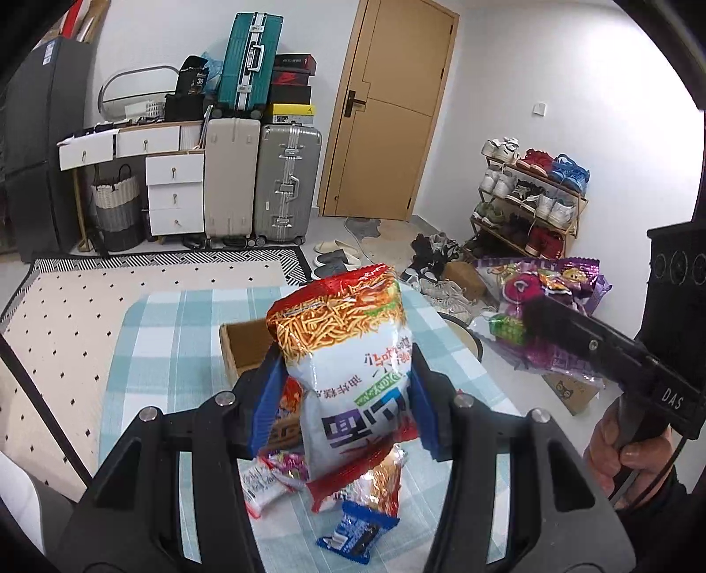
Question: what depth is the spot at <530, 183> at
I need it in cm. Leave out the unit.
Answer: 127.6

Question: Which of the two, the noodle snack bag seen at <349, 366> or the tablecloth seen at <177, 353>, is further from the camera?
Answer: tablecloth

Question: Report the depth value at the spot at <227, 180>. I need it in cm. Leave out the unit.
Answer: 135.3

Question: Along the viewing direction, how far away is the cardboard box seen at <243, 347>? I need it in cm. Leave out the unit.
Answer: 37.8

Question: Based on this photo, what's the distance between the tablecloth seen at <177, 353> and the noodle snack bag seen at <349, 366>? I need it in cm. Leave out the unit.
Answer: 42.4

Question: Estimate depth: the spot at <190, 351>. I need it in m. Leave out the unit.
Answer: 0.403

